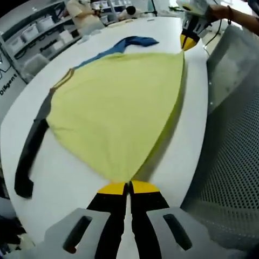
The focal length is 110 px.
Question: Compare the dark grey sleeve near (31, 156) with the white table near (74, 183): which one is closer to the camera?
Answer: the white table

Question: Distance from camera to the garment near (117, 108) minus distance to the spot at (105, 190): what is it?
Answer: 12.7 cm

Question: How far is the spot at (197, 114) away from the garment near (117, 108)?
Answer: 15.0 cm

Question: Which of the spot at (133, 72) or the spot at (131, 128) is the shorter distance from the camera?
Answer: the spot at (131, 128)

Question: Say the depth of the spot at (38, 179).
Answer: 17.8 cm

